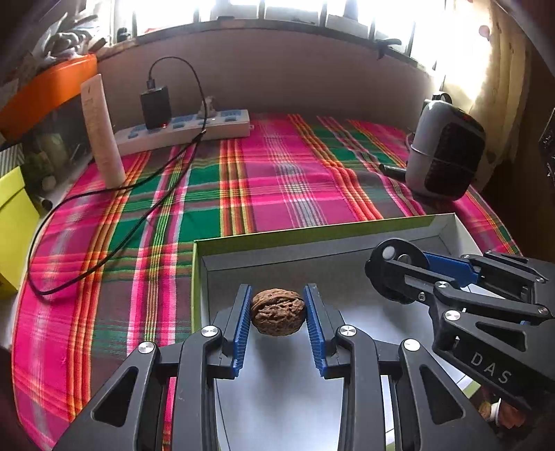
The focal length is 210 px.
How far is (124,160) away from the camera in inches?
10.22

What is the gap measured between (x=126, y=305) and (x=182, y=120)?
11.72 inches

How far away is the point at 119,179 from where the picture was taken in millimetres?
211

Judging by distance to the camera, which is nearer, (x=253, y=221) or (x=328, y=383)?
(x=328, y=383)

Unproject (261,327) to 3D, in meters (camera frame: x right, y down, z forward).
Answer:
(-0.008, 0.047, 0.102)

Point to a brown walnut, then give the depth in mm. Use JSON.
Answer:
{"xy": [278, 316], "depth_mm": 100}

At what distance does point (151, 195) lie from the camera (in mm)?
204

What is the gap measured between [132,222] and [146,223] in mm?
18

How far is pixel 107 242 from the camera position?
6.22 inches

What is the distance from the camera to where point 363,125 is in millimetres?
410

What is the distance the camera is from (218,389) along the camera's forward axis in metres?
0.10

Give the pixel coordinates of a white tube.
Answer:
(102, 135)

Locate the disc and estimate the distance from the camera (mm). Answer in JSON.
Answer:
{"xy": [378, 268], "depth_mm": 134}

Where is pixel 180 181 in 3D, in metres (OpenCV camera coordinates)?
(-0.110, -0.061, 0.221)

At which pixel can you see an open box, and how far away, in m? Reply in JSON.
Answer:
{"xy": [243, 257], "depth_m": 0.146}

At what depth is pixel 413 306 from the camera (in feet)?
0.46

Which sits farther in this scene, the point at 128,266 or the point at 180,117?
the point at 180,117

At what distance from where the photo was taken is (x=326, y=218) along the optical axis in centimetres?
19.6

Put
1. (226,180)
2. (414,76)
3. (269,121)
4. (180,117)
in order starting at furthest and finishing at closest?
1. (414,76)
2. (269,121)
3. (180,117)
4. (226,180)

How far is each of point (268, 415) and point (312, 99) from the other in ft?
1.79

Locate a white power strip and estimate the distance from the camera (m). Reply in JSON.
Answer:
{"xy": [184, 129], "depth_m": 0.271}

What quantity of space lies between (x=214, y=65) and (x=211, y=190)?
1.095 ft
